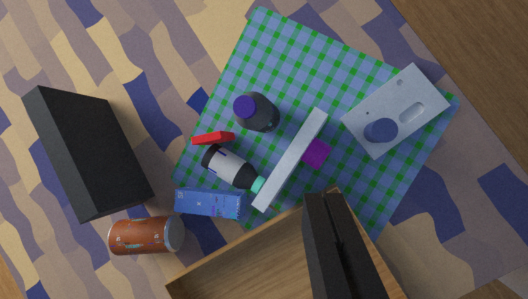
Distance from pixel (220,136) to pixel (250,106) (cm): 10 cm
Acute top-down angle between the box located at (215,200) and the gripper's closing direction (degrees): 4°
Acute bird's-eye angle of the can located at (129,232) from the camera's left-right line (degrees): 8°
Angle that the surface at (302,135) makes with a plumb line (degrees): 90°
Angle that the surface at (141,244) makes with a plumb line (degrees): 79°
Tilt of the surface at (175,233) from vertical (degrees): 0°
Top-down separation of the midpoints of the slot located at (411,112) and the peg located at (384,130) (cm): 6 cm
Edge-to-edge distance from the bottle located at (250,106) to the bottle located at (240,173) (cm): 5 cm
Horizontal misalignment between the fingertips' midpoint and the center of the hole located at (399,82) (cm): 18 cm
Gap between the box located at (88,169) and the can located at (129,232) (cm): 2 cm
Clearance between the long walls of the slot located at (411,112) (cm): 2 cm
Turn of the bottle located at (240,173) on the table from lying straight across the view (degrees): 30°
